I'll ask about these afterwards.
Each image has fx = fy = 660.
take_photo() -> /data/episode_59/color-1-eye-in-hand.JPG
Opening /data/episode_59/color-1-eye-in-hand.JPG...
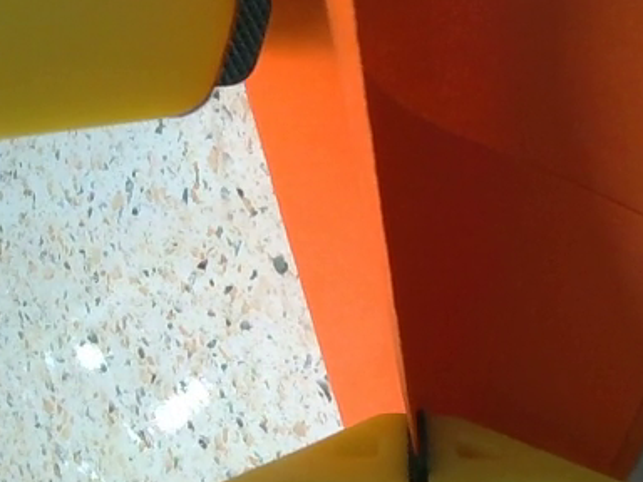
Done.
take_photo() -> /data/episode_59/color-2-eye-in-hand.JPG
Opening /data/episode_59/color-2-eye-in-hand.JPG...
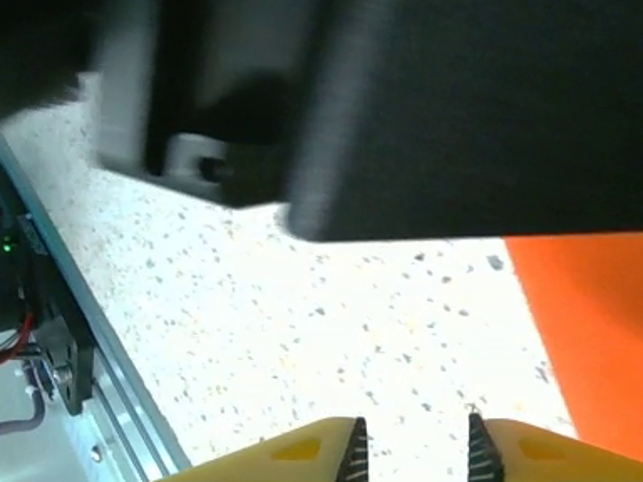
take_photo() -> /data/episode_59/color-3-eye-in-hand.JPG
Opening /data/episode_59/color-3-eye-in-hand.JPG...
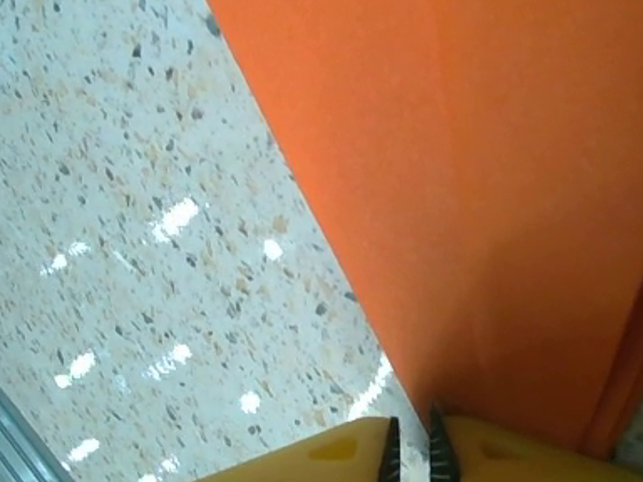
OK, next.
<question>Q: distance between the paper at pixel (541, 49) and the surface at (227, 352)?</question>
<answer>3.6 in.</answer>
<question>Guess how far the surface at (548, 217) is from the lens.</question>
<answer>2.5 in.</answer>
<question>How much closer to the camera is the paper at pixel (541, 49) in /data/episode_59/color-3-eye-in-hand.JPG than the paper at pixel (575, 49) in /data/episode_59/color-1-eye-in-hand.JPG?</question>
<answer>1.0 in.</answer>
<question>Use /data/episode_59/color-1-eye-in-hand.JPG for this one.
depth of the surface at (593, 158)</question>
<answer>3.2 in.</answer>
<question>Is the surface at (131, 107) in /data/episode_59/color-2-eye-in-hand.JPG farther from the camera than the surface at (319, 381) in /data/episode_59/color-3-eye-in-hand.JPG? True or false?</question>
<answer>False.</answer>
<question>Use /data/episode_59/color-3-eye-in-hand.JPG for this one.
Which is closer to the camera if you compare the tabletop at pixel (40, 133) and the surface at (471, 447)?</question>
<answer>The surface at (471, 447).</answer>
